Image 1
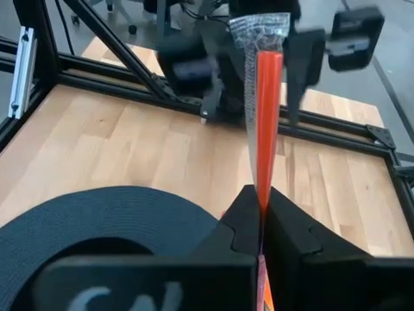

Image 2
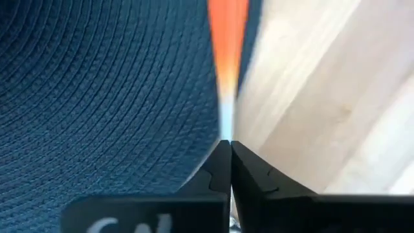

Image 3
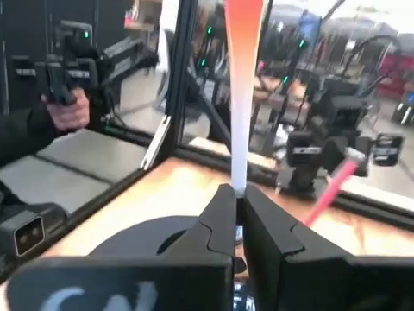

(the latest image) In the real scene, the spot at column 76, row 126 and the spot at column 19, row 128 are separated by 121mm, point to point.
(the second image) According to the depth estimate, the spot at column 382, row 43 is 99mm from the camera.
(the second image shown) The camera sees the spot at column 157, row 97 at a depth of 102mm.
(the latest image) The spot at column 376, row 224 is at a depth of 575mm.
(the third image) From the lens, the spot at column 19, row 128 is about 617mm away.
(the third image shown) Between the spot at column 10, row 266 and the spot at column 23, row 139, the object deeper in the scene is the spot at column 23, row 139.
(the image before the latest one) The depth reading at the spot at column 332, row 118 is 106mm.
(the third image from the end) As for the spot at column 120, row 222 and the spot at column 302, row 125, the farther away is the spot at column 302, row 125.
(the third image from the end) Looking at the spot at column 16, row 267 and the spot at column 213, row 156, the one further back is the spot at column 213, row 156.
